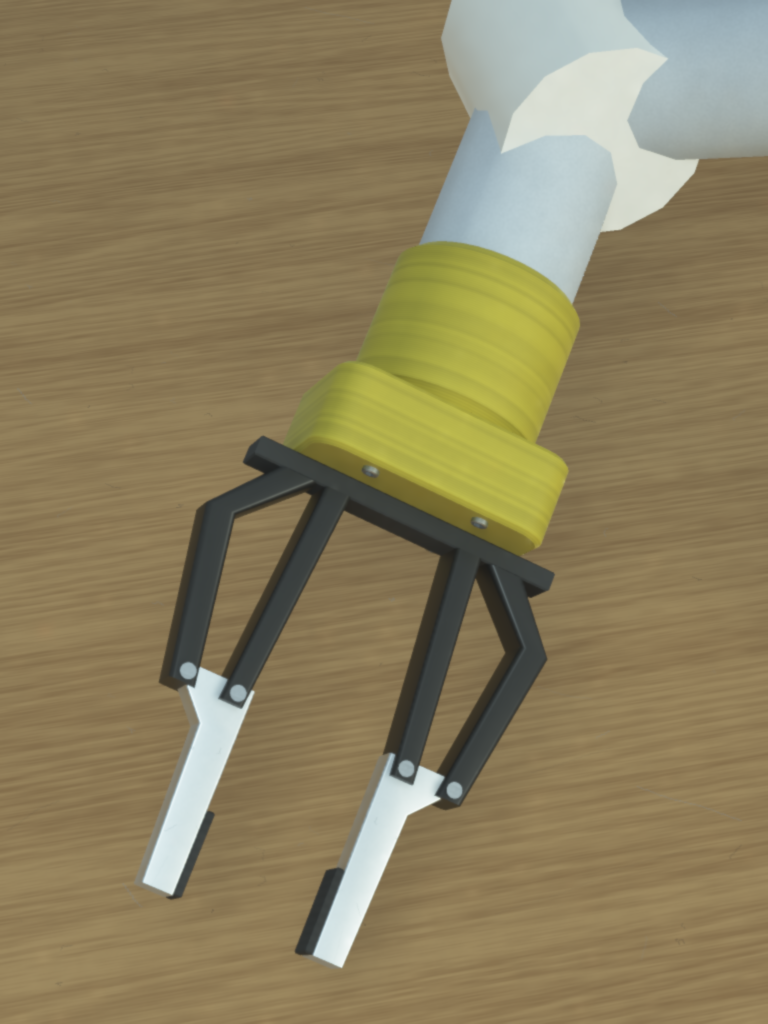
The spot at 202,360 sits 1055 mm from the camera.
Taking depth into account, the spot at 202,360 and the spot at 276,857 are 270 mm apart.
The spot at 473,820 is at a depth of 865 mm.
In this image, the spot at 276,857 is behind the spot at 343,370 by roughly 130 mm.
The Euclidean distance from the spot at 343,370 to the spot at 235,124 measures 492 mm.
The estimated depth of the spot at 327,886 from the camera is 713 mm.
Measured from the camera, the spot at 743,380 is 1048 mm away.
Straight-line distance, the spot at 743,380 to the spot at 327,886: 402 mm.
